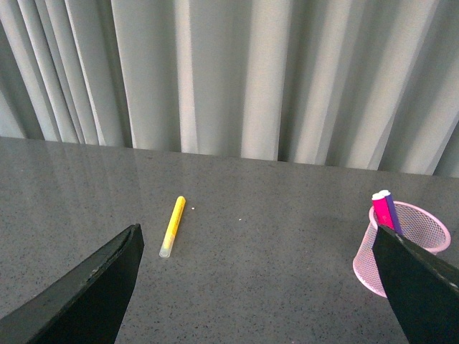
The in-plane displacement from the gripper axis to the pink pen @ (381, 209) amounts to 0.169 meters right and 0.130 meters down.
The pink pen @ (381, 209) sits 0.286 meters from the gripper's fingertips.
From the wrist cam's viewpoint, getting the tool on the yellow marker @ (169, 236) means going down.
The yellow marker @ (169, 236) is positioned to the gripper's left.
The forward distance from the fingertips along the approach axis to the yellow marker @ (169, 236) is 0.252 meters.
